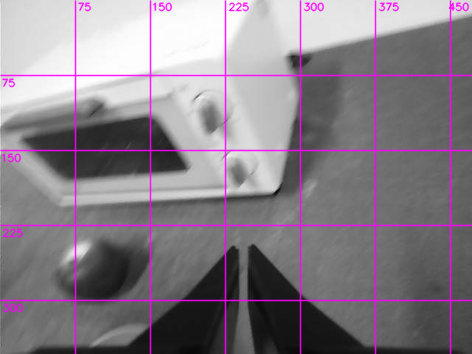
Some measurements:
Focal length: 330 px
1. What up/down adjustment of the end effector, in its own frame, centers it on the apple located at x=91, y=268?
You need 14.9 cm down.
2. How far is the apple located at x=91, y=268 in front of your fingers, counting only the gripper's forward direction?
The apple located at x=91, y=268: 19.4 cm.
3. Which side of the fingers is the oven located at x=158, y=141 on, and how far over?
Close to 9.5 cm to the left.
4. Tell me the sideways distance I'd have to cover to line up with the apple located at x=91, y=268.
It's 16.2 cm to the left.
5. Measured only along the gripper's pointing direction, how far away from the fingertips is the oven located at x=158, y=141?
I'd say 26.2 cm.
